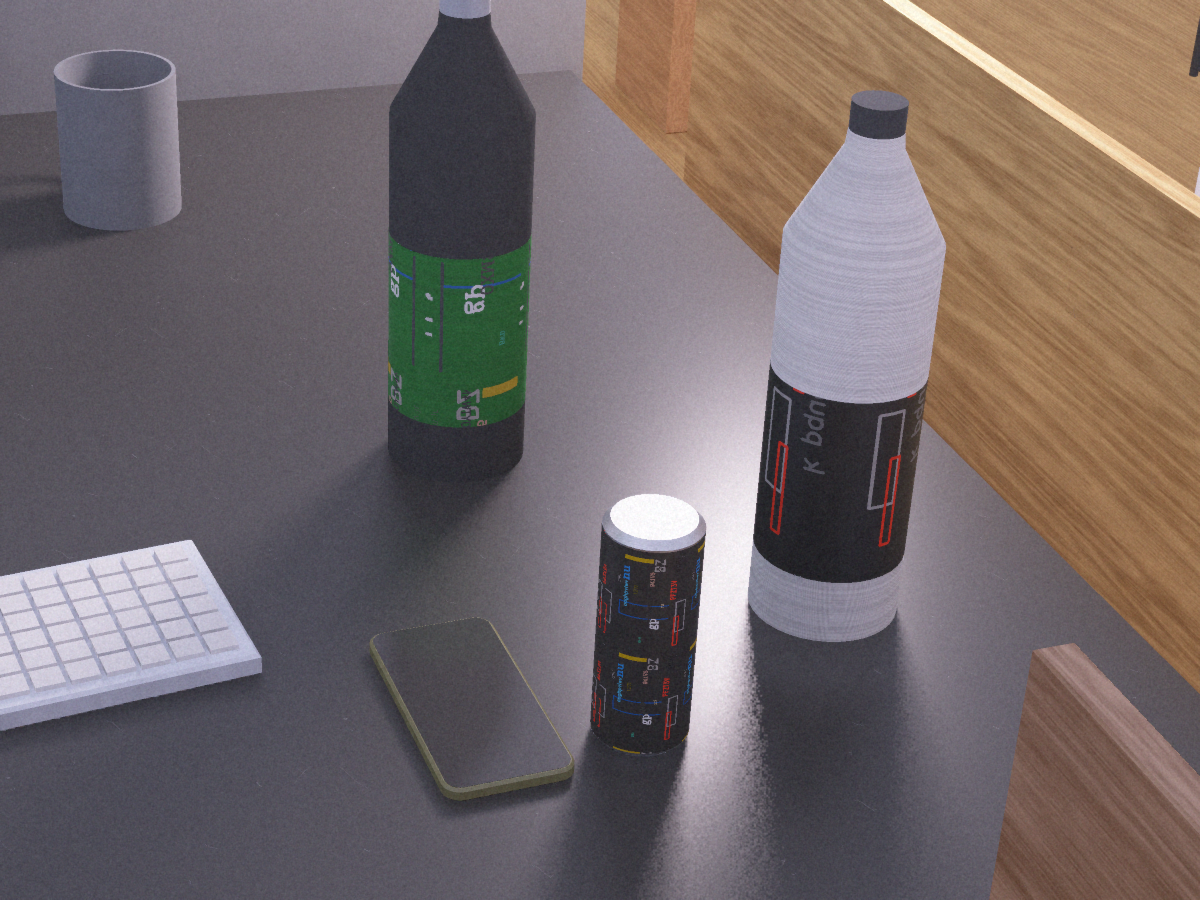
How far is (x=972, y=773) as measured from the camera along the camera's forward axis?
3.863 ft

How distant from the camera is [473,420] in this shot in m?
1.40

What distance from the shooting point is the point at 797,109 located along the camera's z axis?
195.1cm

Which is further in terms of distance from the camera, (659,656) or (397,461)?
(397,461)

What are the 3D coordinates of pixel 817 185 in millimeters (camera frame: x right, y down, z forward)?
(116, -141, 1188)

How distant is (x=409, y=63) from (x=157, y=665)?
37.71 inches

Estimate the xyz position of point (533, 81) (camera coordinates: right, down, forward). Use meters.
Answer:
(-0.061, -0.340, 2.062)

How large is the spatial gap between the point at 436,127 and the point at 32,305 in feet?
1.45

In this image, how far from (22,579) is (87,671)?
0.350 feet

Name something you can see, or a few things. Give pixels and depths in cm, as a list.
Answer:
- mug [118, 139]: 169.0 cm

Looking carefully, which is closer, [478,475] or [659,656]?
[659,656]

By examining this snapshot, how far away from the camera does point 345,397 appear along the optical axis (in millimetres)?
1507

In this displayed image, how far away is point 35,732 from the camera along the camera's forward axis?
1168 mm

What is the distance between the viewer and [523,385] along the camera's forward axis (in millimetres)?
1419

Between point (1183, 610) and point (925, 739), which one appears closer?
point (925, 739)

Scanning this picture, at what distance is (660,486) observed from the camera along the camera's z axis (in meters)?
1.42

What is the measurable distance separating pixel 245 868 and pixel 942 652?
1.392 feet

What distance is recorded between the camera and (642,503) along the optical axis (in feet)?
3.74
